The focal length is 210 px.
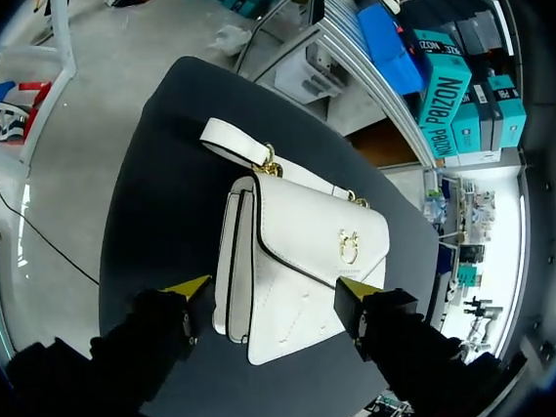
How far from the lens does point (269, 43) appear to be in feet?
3.418

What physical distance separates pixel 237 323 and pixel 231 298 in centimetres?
1.8

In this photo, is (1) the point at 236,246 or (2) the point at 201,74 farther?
(2) the point at 201,74

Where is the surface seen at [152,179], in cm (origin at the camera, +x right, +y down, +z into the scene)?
(-9.6, -2.3, 13.7)

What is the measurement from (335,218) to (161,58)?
117.4cm

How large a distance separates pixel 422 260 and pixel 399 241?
0.974 ft

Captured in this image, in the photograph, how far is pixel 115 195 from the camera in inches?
4.69

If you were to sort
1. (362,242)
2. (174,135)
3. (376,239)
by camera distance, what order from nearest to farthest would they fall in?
(174,135) < (362,242) < (376,239)

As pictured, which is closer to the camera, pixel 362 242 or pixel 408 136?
pixel 362 242

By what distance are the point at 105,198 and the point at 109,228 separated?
0.770 m

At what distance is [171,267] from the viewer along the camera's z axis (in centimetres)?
14.2

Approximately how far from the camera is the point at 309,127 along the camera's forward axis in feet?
0.802

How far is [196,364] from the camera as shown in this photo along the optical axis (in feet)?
0.468

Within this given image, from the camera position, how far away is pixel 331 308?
0.526 ft

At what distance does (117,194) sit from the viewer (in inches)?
4.72

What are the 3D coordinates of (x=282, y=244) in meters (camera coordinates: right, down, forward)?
(0.003, 0.023, 0.130)

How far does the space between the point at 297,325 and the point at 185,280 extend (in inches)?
3.72

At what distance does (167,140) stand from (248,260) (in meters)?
0.115

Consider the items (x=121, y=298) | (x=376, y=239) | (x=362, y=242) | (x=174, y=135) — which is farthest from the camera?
(x=376, y=239)

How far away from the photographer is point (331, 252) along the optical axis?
0.523 feet

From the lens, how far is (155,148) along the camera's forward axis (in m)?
0.138

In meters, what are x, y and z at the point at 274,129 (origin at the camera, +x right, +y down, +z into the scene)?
(-0.004, -0.085, 0.211)

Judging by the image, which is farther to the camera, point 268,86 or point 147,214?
point 268,86
